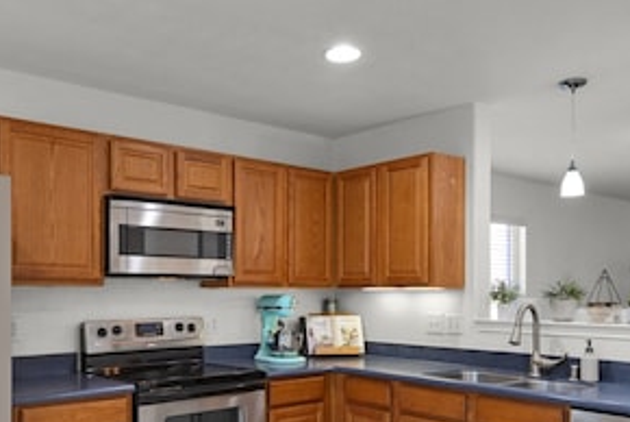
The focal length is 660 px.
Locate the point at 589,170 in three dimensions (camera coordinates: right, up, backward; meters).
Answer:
(2.61, 0.35, -6.68)

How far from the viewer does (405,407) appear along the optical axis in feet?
11.2

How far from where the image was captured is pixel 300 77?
3566 millimetres

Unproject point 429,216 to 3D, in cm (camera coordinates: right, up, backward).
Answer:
(65, -5, -394)

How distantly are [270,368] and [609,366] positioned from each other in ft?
5.73

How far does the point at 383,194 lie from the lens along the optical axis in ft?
13.8

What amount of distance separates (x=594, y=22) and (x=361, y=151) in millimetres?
1989

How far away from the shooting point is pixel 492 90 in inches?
153

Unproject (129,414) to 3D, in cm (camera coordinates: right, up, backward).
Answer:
(-86, -94, -290)

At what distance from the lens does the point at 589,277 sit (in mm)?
8198

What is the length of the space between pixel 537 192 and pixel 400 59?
4.54 meters

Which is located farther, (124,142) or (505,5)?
(124,142)

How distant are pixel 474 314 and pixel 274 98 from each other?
1.72m

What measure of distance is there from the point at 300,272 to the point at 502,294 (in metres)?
1.24

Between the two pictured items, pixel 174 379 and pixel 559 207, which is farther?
pixel 559 207

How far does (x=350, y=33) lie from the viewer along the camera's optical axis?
302 centimetres

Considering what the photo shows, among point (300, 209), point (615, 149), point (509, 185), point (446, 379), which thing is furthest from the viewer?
point (509, 185)

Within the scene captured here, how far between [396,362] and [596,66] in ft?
6.41

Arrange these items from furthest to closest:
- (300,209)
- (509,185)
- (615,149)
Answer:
1. (509,185)
2. (615,149)
3. (300,209)

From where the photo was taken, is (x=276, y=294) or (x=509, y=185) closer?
(x=276, y=294)

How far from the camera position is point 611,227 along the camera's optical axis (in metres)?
8.63

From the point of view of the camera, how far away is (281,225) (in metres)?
4.16

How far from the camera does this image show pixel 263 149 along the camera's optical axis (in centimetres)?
451
